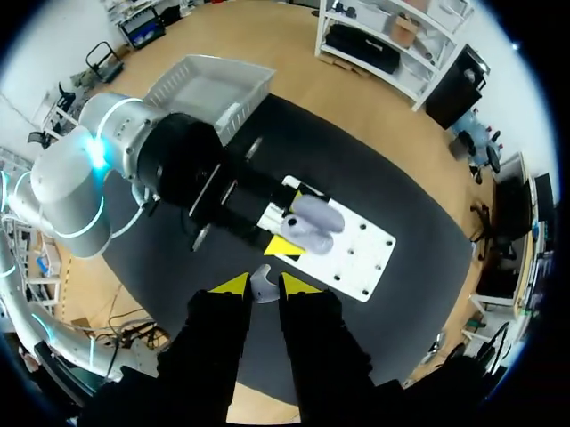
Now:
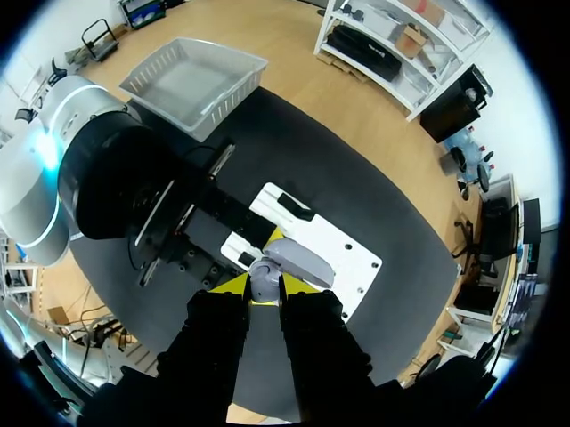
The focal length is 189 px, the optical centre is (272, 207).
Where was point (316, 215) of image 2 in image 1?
[331, 200]
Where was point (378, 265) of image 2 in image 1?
[392, 243]
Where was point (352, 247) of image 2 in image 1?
[366, 227]
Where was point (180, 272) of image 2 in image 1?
[214, 261]
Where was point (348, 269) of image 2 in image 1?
[364, 247]
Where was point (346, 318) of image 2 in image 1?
[366, 296]
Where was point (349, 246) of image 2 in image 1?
[363, 226]
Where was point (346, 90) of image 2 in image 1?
[350, 87]
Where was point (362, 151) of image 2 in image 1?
[373, 145]
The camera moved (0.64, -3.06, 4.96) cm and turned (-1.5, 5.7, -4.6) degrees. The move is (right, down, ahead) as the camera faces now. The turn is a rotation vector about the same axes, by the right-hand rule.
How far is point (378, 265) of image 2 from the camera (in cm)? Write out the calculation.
Match in image 1: (392, 243)
Lens distortion: too large to triangulate
Depth ≈ 33.7 cm
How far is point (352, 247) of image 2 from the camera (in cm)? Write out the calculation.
Match in image 1: (366, 227)
Lens distortion: too large to triangulate
Depth ≈ 34.5 cm
